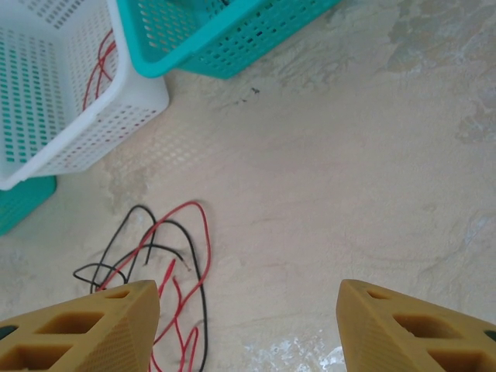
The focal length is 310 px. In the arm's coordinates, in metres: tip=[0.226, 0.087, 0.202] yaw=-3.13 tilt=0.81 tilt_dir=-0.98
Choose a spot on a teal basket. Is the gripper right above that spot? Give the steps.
Teal basket: pixel (211, 38)
Where the gripper would land: (362, 260)
Error right in the picture ≈ -0.082 m
Error up in the picture ≈ 0.169 m
Picture right, in the arm's axes = (cos(yaw), sin(yaw)) = (cos(-3.13), sin(-3.13)) = (-1.000, -0.012)
Picture up, in the arm's axes = (-sin(yaw), cos(yaw)) = (0.012, -1.000)
Move = error right · picture right + error up · picture up = -0.082 · (-1.000, -0.012) + 0.169 · (0.012, -1.000) = (0.084, -0.168) m
Target = tip + move = (0.226, 0.087) + (0.084, -0.168) = (0.310, -0.081) m
Length of the move = √(0.084² + (-0.168)²) = 0.188 m
Lined up (within 0.02 m)? 0.188 ≥ 0.02, so no
